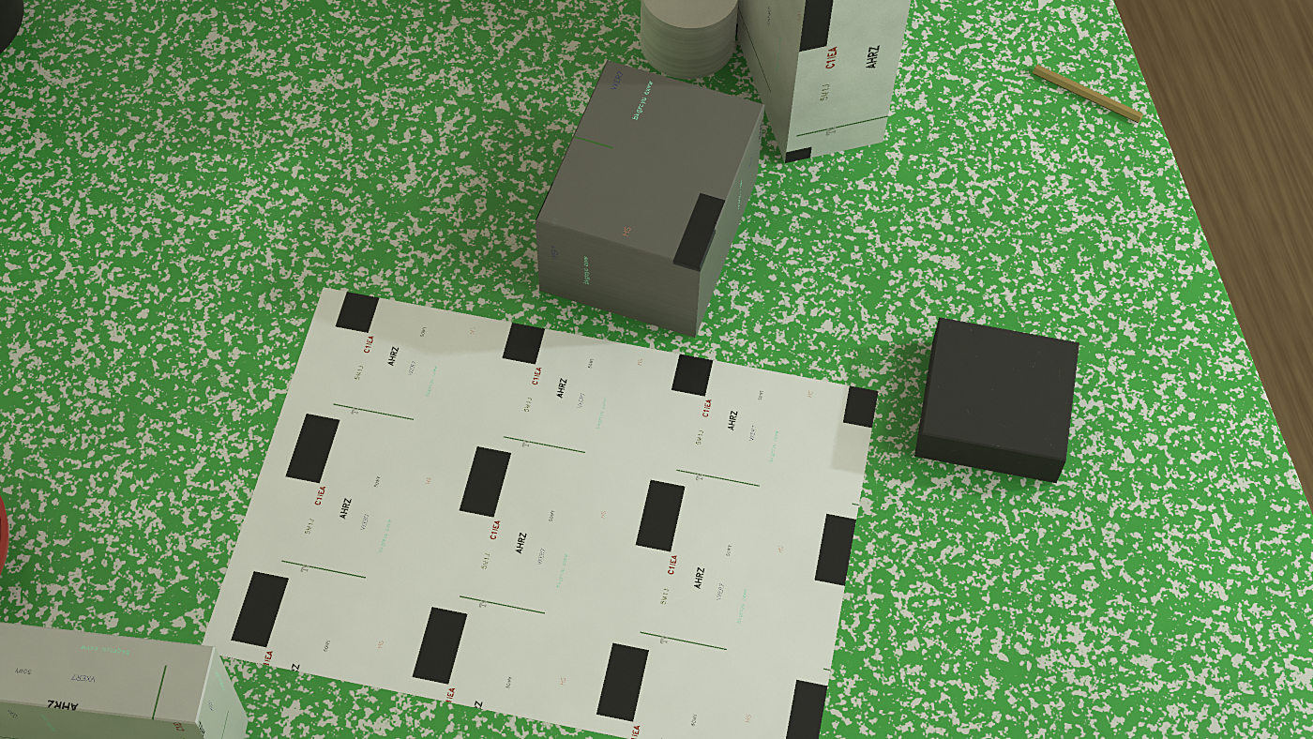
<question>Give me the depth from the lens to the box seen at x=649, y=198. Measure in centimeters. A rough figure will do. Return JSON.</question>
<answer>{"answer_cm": 101}</answer>
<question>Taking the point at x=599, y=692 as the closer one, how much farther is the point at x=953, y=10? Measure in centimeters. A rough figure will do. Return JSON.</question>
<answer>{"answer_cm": 21}</answer>
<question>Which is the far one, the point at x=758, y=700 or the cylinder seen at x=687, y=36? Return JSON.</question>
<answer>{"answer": "cylinder seen at x=687, y=36"}</answer>
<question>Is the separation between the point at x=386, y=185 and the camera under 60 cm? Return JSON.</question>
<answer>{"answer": false}</answer>
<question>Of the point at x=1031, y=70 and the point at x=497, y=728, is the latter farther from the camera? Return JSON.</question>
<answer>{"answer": false}</answer>
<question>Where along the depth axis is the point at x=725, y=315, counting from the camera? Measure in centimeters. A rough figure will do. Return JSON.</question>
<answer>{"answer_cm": 106}</answer>
